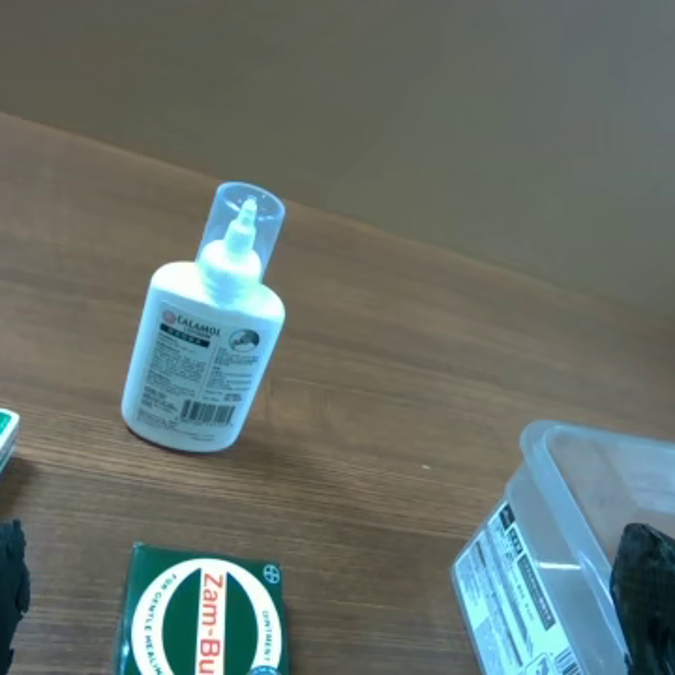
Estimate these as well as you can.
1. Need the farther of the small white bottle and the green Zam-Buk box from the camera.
The farther one is the small white bottle.
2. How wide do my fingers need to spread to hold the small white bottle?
Probably around 6.1 centimetres.
